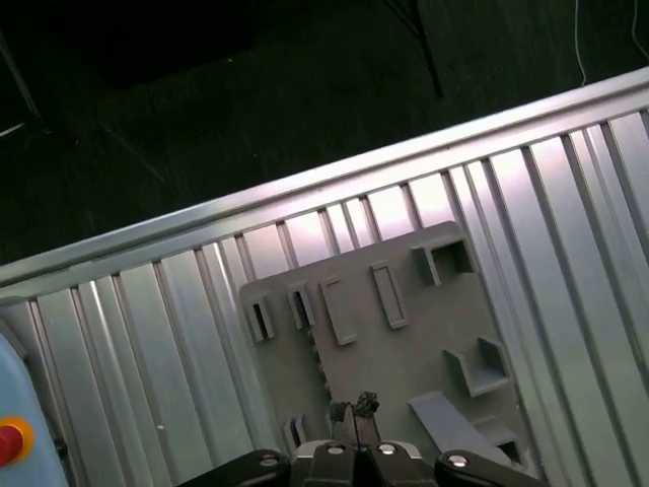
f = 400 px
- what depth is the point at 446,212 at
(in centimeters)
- Depth: 37.0 cm.
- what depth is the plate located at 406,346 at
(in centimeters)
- Depth: 35.8 cm.
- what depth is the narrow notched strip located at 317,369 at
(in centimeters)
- Depth: 35.7 cm.
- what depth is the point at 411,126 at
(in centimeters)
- Depth: 117.0 cm.
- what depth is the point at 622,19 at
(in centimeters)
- Depth: 119.9 cm.
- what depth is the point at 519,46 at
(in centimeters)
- Depth: 119.3 cm.
